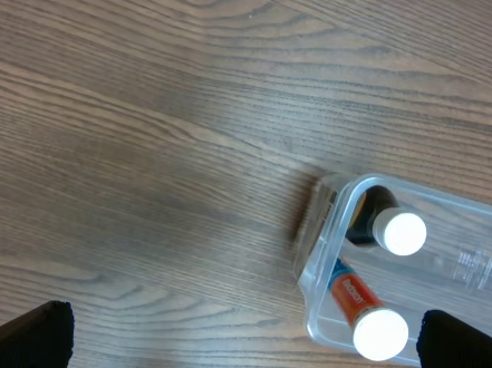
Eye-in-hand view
Any idea how wide the white cap at (380, 332) is?
Answer:
Roughly 3.4 cm.
I want to know how far the white cap at (380, 332) is from the camera.
Answer:
Its depth is about 22.3 cm.
